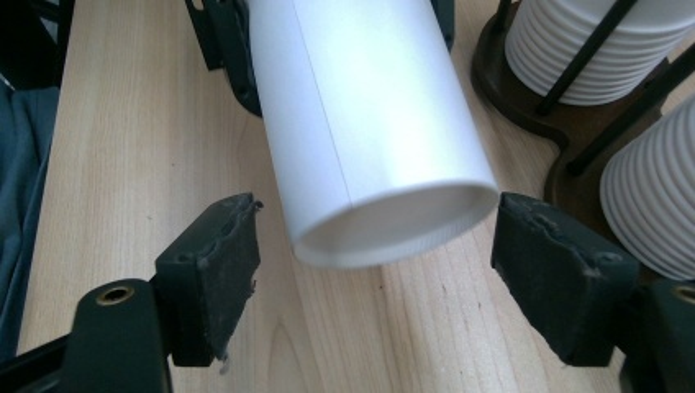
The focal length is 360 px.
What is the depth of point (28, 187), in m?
0.213
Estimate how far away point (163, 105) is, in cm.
22.7
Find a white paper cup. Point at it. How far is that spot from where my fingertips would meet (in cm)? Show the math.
Where the fingertips would meet: at (375, 217), depth ≈ 11.2 cm
White paper cup: at (387, 184), depth ≈ 8.6 cm
Forward = object depth - fingertip depth = 8.6 - 11.2 = -2.6 cm
Right of the fingertips ≈ 0.1 cm
Down from the fingertips ≈ -0.9 cm
Total distance = √(forward² + right² + down²) = √((-2.6)² + 0.1² + (-0.9)²) = 2.8 cm
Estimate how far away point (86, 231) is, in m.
0.193
